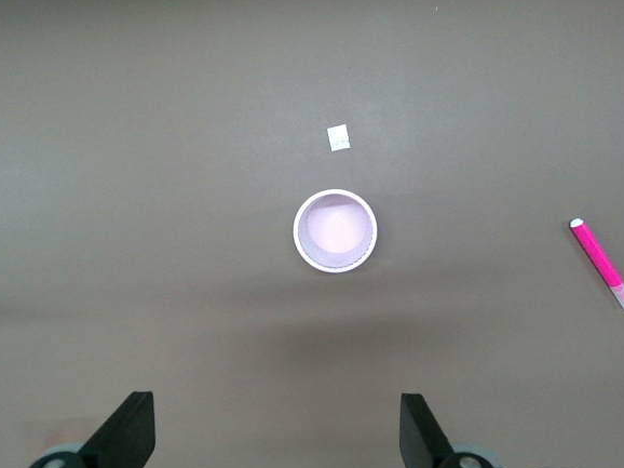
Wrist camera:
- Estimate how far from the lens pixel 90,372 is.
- about 592 millimeters
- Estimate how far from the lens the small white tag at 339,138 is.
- about 527 millimeters
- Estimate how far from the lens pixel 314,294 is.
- about 552 millimeters
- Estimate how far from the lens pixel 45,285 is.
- about 582 millimeters
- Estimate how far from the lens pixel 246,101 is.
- about 530 millimeters
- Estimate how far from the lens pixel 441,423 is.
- about 557 millimeters
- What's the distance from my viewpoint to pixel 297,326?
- about 559 millimeters
